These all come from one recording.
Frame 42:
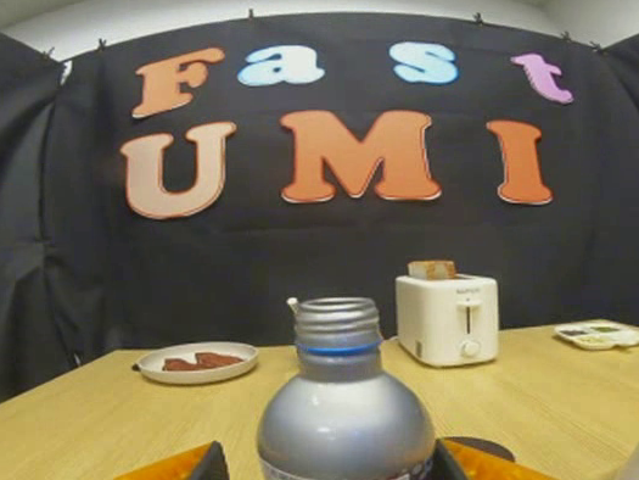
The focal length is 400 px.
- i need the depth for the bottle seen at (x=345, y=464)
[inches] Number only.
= 4.0
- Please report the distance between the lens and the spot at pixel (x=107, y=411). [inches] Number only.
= 14.7
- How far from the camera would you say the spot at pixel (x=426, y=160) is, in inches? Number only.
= 28.6
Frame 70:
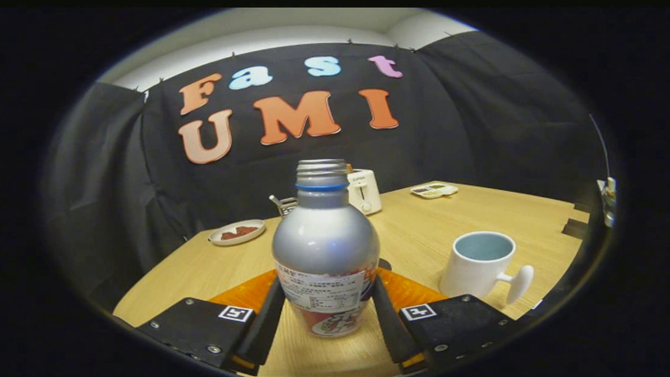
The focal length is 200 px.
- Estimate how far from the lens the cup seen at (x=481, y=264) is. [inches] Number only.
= 4.8
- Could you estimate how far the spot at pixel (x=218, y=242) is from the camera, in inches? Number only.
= 17.9
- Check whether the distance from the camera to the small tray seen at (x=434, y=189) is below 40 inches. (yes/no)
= Yes.
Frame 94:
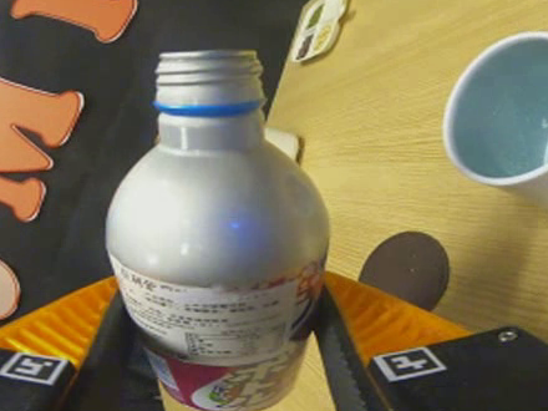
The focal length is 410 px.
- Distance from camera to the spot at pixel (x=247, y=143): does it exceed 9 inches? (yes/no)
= No.
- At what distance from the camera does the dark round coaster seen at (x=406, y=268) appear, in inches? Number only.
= 9.6
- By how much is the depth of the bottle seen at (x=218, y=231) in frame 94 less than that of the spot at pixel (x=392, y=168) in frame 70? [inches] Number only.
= 25.7
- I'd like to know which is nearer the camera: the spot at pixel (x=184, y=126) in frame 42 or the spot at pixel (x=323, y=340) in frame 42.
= spot at pixel (x=323, y=340) in frame 42
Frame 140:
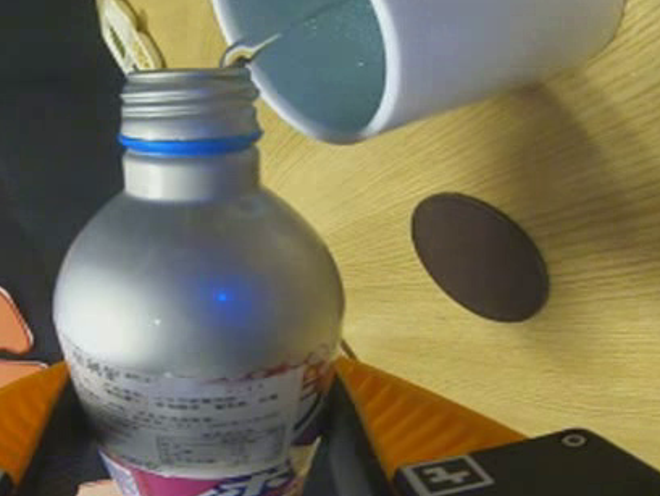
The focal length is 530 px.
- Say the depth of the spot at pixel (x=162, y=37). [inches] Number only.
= 14.4
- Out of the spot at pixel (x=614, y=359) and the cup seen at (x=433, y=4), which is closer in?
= cup seen at (x=433, y=4)
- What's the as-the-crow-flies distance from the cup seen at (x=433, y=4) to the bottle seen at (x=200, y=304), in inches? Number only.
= 2.8
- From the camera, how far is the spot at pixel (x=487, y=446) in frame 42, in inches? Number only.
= 9.8
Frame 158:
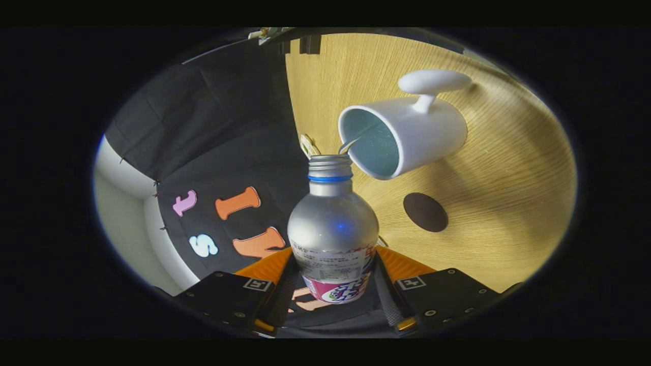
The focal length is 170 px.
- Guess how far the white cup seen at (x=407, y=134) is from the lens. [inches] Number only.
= 2.9
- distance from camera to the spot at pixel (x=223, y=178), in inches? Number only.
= 25.1
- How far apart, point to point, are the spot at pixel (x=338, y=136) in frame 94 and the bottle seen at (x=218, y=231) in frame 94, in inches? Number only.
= 11.5
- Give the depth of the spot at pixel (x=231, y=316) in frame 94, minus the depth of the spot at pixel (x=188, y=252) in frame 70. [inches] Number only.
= -13.5
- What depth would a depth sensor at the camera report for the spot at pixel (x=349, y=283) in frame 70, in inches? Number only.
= 3.5
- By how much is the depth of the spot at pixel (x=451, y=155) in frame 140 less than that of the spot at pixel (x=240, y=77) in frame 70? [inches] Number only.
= 15.8
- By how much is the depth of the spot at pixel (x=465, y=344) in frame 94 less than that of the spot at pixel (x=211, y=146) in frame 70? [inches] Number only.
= 21.7
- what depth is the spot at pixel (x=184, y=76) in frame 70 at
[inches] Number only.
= 21.3
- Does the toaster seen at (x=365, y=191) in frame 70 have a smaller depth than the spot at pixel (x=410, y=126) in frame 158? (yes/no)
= No.
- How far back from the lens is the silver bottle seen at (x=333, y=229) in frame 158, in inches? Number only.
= 3.5
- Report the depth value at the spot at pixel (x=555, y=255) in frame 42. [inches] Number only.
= 27.6
